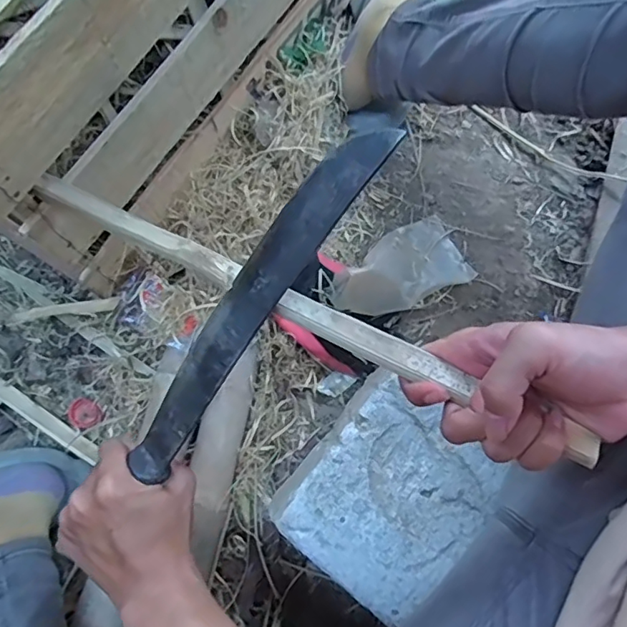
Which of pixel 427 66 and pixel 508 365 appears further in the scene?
pixel 427 66

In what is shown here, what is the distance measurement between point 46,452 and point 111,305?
0.559 feet

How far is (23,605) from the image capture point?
43.1 cm

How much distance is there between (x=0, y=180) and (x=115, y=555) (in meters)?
0.263

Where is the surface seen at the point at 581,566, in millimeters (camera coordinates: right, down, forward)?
(160, 151, 318)

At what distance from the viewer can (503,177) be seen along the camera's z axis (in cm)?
66.9

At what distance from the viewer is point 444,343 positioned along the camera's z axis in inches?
12.68

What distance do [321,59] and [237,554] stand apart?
1.839ft

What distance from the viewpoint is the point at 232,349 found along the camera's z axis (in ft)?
1.142

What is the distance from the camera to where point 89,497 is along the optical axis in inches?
14.13

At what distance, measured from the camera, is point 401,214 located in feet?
2.122

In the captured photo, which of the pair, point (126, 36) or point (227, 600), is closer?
point (126, 36)

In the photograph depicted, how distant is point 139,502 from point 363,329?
7.69 inches

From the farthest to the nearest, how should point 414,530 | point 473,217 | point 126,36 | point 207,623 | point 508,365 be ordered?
point 473,217 → point 414,530 → point 126,36 → point 207,623 → point 508,365

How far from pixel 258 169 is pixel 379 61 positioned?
175mm

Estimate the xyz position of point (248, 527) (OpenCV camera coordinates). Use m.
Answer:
(-0.068, 0.224, 0.556)

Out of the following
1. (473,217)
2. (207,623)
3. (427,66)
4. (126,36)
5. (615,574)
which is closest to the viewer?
(615,574)

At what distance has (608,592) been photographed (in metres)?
0.301

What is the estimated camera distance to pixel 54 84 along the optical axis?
34.1 centimetres

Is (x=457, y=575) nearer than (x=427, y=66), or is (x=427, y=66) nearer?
(x=457, y=575)

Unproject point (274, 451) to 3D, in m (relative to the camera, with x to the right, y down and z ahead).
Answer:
(-0.042, 0.149, 0.576)

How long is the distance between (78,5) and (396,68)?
341 mm

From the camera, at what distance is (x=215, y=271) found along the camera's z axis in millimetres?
357
